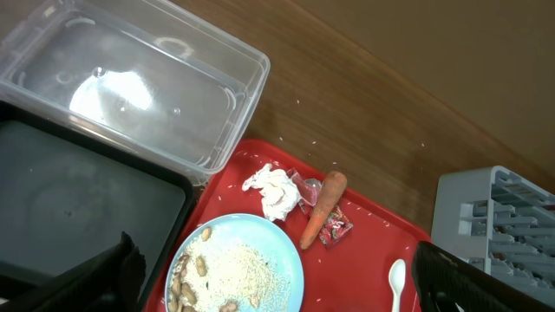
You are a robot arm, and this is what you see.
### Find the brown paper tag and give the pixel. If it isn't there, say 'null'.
null

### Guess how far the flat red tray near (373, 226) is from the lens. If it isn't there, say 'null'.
0.481 m

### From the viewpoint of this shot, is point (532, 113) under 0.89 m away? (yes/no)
yes

